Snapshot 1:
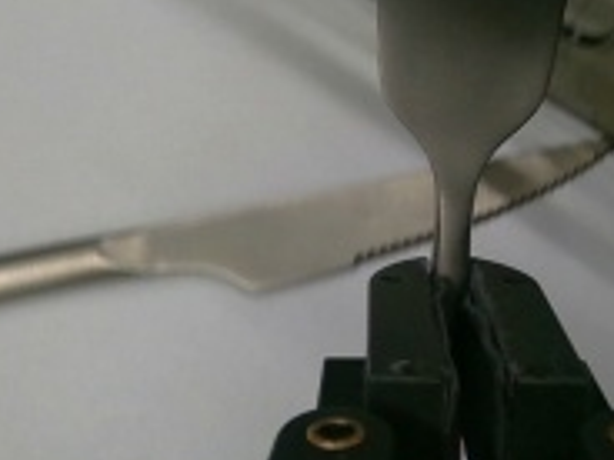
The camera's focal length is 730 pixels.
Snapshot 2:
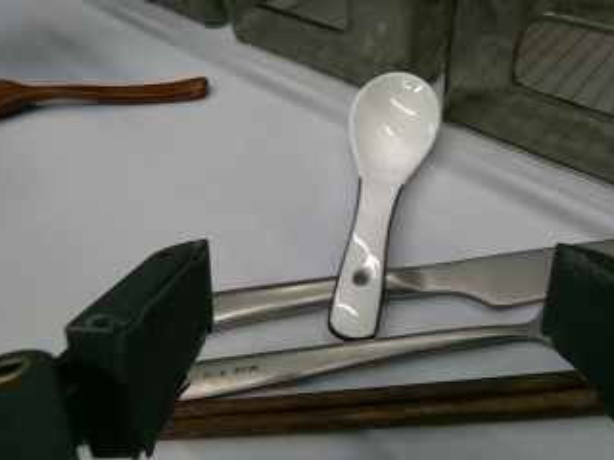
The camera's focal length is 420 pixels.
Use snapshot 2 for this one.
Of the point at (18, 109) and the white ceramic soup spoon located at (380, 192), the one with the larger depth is the point at (18, 109).
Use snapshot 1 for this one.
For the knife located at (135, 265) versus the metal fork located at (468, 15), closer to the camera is the metal fork.
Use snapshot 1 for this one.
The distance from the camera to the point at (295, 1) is 7.8 inches.
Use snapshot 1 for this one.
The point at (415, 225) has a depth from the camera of 6.8 inches.
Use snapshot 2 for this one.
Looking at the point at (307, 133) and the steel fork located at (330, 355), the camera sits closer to the steel fork located at (330, 355).
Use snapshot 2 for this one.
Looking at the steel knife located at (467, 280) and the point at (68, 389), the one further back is the steel knife located at (467, 280).
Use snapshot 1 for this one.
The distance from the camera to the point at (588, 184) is 6.7 inches.
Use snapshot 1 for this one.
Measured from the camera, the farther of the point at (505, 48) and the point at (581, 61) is the point at (581, 61).
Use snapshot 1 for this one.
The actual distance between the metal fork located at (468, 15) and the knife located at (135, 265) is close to 4.5 inches.
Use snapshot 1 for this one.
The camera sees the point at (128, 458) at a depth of 6.5 inches.
